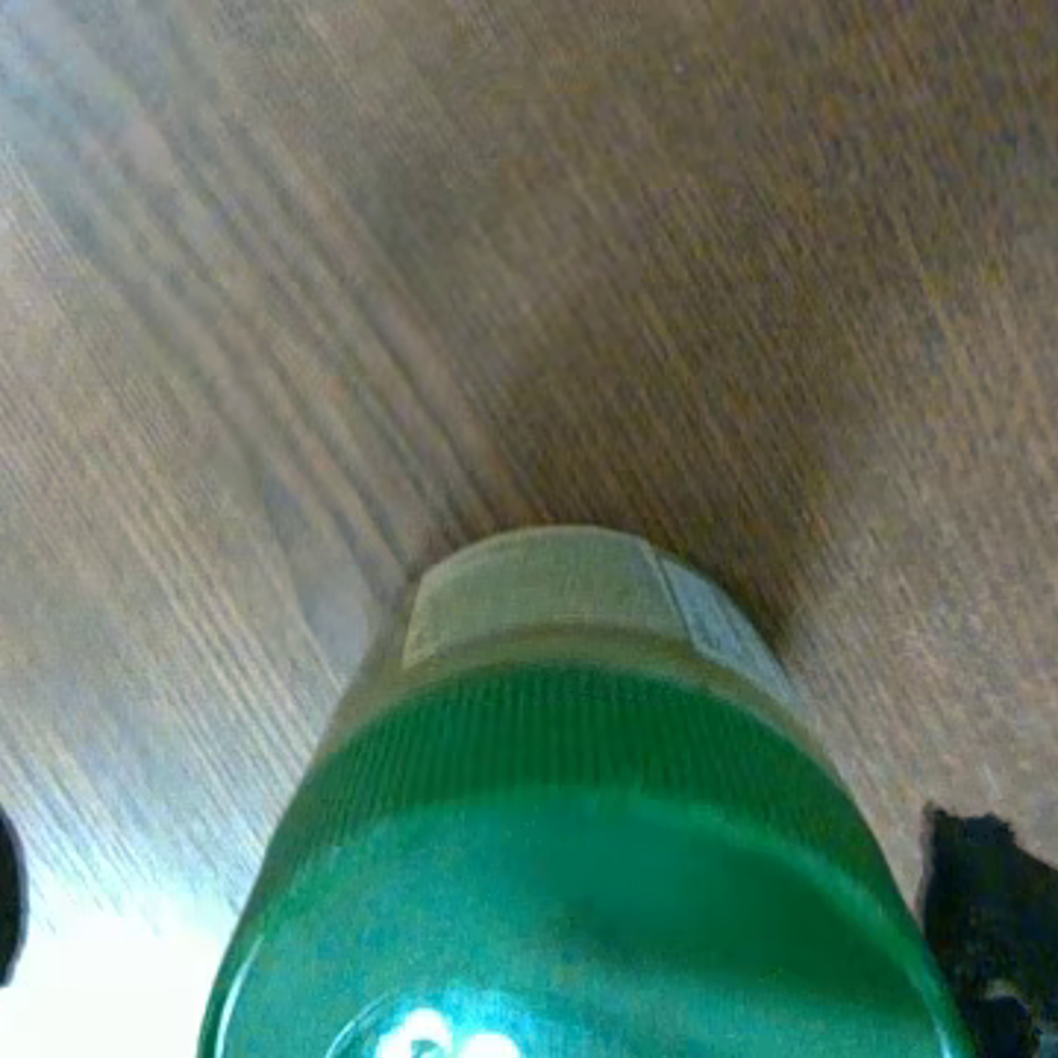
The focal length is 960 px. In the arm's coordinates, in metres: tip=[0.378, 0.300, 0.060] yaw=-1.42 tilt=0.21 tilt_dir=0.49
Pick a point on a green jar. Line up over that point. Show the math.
Green jar: at (574, 877)
Where the gripper would land: (442, 875)
Error right in the image ≈ 0.013 m
Error up in the image ≈ 0.010 m
Image right, in the arm's axes = (cos(yaw), sin(yaw)) = (cos(-1.42), sin(-1.42)) = (0.150, -0.989)
Image up, in the arm's axes = (-sin(yaw), cos(yaw)) = (0.989, 0.150)
Move = error right × image right + error up × image up = 0.013 × (0.150, -0.989) + 0.010 × (0.989, 0.150) = (0.012, -0.011) m
Target = tip + move = (0.378, 0.300) + (0.012, -0.011) = (0.390, 0.289) m
Distance to move = √(0.012² + (-0.011)²) = 0.016 m
Already lined up (within 0.02 m)? 0.016 < 0.02, so yes
